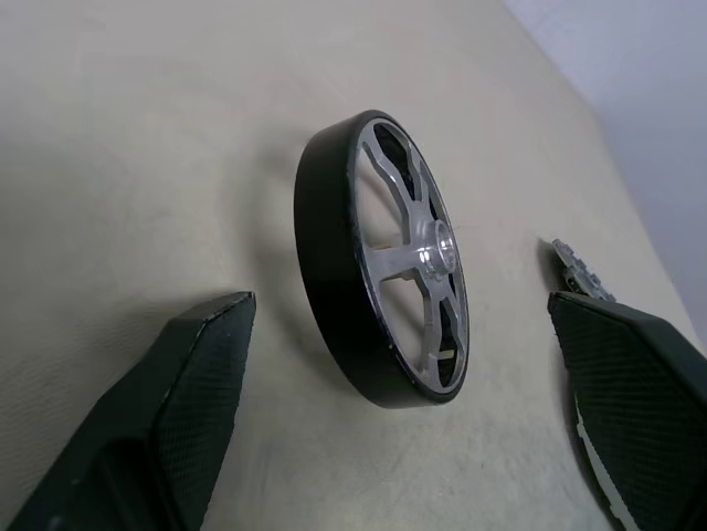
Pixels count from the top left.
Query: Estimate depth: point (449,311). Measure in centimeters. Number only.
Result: 13.0
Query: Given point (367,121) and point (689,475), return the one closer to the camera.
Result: point (689,475)
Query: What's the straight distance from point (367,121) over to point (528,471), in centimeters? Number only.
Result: 14.4
